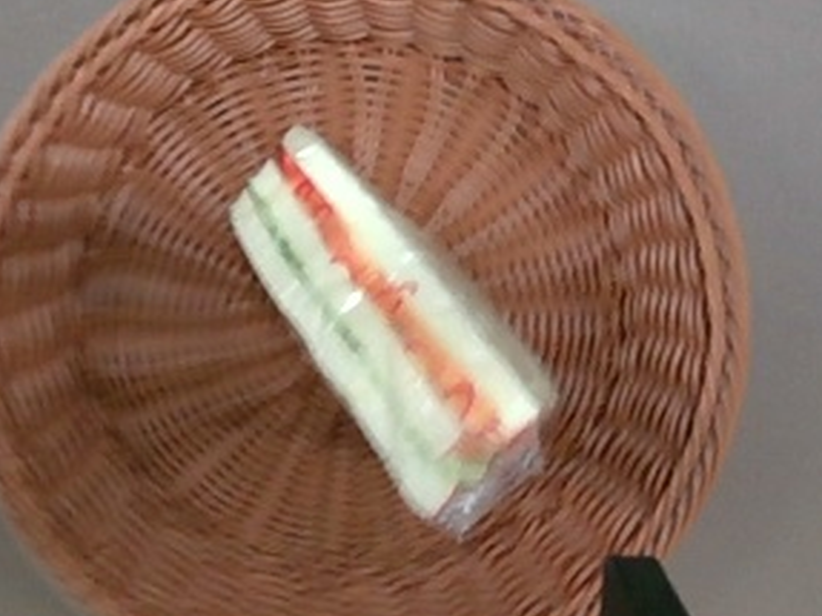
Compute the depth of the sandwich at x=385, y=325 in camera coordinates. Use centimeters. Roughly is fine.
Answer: 36 cm.
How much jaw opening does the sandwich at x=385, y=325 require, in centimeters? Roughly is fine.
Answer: 6 cm.
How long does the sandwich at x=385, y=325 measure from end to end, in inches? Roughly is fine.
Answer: 6 in.
